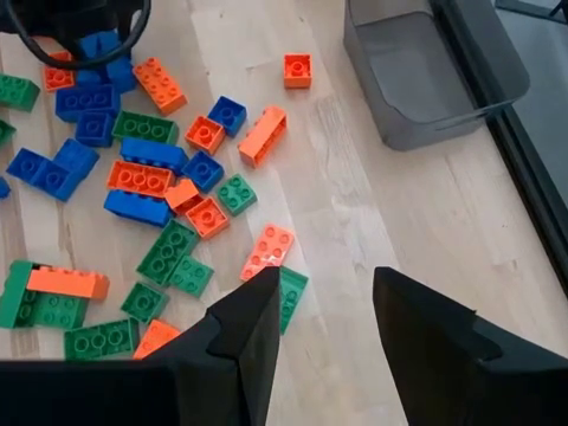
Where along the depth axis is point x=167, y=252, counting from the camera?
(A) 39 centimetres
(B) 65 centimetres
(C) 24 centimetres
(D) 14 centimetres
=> A
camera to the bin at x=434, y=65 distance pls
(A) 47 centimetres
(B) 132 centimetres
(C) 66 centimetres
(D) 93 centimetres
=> A
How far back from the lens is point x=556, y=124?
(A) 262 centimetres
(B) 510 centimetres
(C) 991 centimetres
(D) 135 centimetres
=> D
